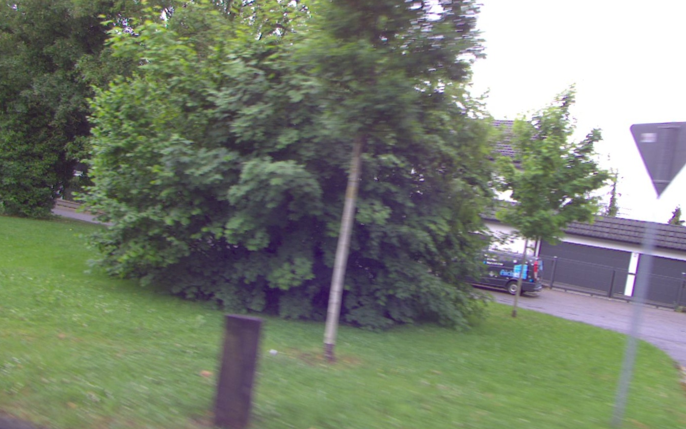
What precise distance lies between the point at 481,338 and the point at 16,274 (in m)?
8.92

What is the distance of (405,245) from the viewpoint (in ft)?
34.0

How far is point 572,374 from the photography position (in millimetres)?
7533

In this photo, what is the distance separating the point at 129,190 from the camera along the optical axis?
937 cm

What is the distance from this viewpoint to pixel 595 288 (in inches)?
1177

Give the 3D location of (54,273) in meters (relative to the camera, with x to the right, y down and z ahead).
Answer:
(-5.74, 1.14, 10.06)

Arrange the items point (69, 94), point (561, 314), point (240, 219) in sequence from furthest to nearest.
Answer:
point (69, 94) > point (561, 314) > point (240, 219)

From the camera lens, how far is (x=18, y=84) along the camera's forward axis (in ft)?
79.5

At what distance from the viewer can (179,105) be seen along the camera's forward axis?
915cm

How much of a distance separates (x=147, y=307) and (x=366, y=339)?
3482mm

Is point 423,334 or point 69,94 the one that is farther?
point 69,94

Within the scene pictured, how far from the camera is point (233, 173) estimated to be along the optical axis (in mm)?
8745

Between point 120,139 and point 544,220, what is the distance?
10492mm

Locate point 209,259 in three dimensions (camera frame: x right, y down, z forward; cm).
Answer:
(-251, 83, 946)

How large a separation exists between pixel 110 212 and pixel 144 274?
2.22 m

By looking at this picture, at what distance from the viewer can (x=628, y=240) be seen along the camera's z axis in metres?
28.7

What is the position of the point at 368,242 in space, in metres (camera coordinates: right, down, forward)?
(0.47, 0.48, 9.13)

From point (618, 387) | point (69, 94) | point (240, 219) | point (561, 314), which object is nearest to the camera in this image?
point (618, 387)

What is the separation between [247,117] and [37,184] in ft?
69.8

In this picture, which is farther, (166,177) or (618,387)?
(166,177)

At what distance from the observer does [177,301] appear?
9.01 metres

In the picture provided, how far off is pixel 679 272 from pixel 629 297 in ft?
16.8

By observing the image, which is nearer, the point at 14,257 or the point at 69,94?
the point at 14,257
